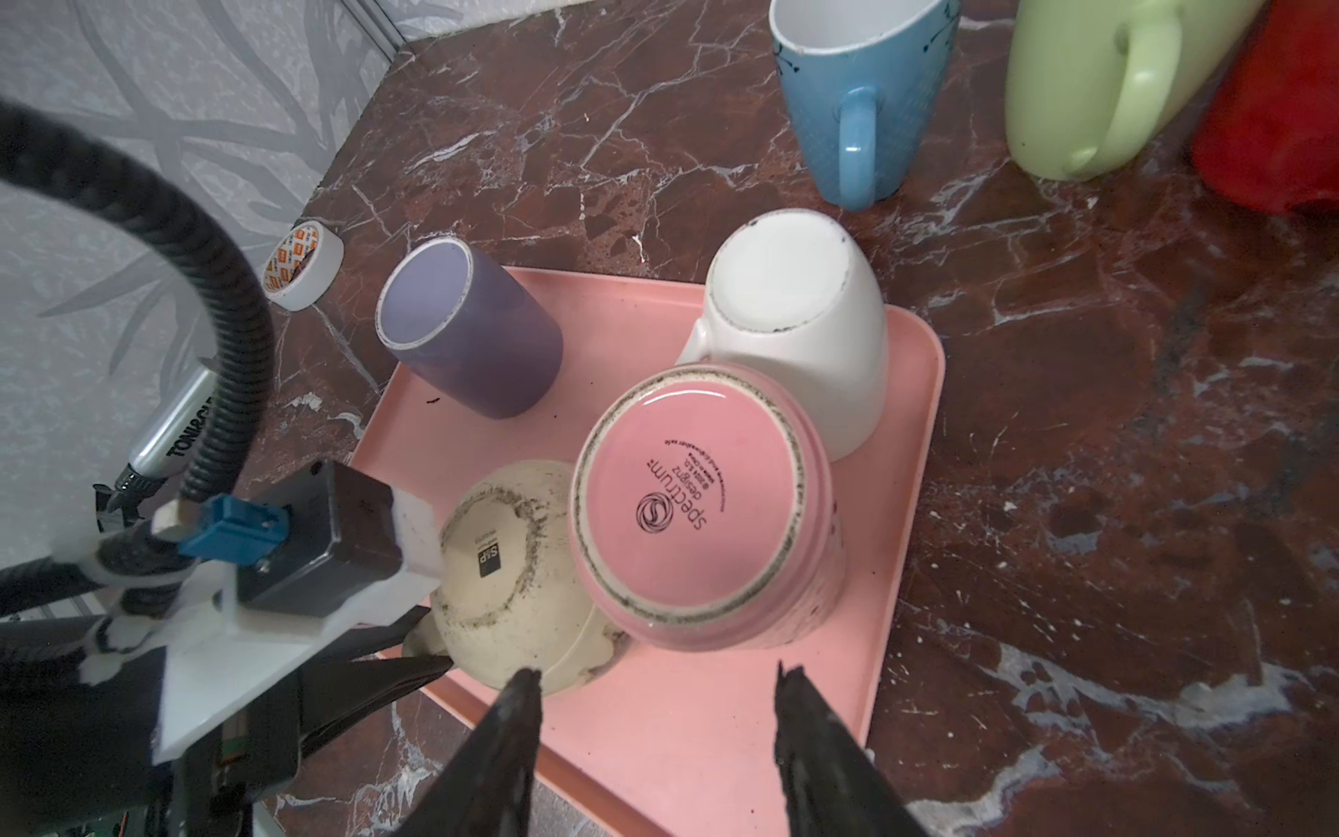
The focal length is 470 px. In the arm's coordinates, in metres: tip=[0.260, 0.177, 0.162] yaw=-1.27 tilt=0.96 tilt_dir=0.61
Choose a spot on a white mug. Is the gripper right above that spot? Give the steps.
White mug: at (790, 290)
Spot straight below the gripper: (774, 669)
Offset right in the image ≈ 0.036 m
Offset up in the image ≈ 0.117 m
Image right, in the arm's axes = (cos(yaw), sin(yaw)) = (cos(-1.27), sin(-1.27)) = (0.296, -0.955)
Image up, in the arm's axes = (-sin(yaw), cos(yaw)) = (0.955, 0.296)
Move = offset right × image right + offset up × image up = 0.036 × (0.296, -0.955) + 0.117 × (0.955, 0.296) = (0.122, 0.000) m
New position = tip + move = (0.260, 0.177) + (0.122, 0.000) = (0.382, 0.177) m
Distance to move = √(0.122² + 0.000²) = 0.122 m
Lined up (within 0.02 m)? 0.122 ≥ 0.02, so no
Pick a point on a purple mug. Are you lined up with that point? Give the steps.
Purple mug: at (464, 340)
Spot straight below the gripper: (774, 669)
Offset right in the image ≈ -0.143 m
Offset up in the image ≈ 0.159 m
Image right, in the arm's axes = (cos(yaw), sin(yaw)) = (cos(-1.27), sin(-1.27)) = (0.296, -0.955)
Image up, in the arm's axes = (-sin(yaw), cos(yaw)) = (0.955, 0.296)
Move = offset right × image right + offset up × image up = -0.143 × (0.296, -0.955) + 0.159 × (0.955, 0.296) = (0.110, 0.184) m
New position = tip + move = (0.260, 0.177) + (0.110, 0.184) = (0.370, 0.361) m
Distance to move = √(0.110² + 0.184²) = 0.214 m
Lined up (within 0.02 m)? 0.214 ≥ 0.02, so no
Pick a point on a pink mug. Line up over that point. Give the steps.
Pink mug: at (696, 508)
Spot straight below the gripper: (774, 669)
Offset right in the image ≈ 0.000 m
Offset up in the image ≈ 0.044 m
Image right, in the arm's axes = (cos(yaw), sin(yaw)) = (cos(-1.27), sin(-1.27)) = (0.296, -0.955)
Image up, in the arm's axes = (-sin(yaw), cos(yaw)) = (0.955, 0.296)
Move = offset right × image right + offset up × image up = 0.000 × (0.296, -0.955) + 0.044 × (0.955, 0.296) = (0.042, 0.013) m
New position = tip + move = (0.260, 0.177) + (0.042, 0.013) = (0.302, 0.190) m
Distance to move = √(0.042² + 0.013²) = 0.044 m
Lined up to begin with (within 0.02 m)? 0.044 ≥ 0.02, so no
